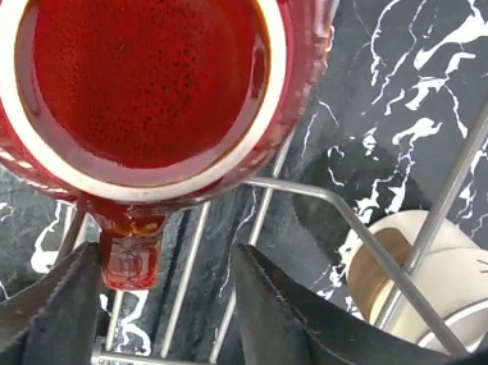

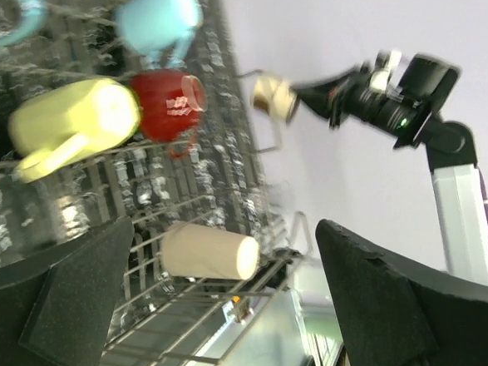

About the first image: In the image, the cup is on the left.
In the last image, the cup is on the left.
